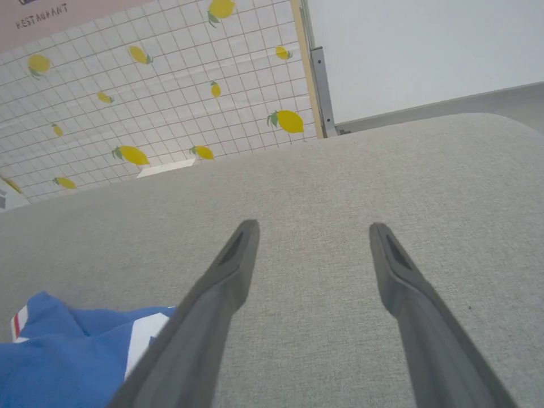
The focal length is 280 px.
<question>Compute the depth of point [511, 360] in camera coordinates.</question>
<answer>Estimated at 16.4 centimetres.</answer>
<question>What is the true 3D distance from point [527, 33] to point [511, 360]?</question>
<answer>The distance is about 114.5 centimetres.</answer>
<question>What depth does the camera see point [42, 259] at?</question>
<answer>Approximately 37.9 centimetres.</answer>
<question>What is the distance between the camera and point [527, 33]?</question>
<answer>I'd estimate 79.7 centimetres.</answer>
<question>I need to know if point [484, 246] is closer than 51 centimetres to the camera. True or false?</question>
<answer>True</answer>
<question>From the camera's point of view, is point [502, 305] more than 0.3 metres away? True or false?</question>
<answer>False</answer>
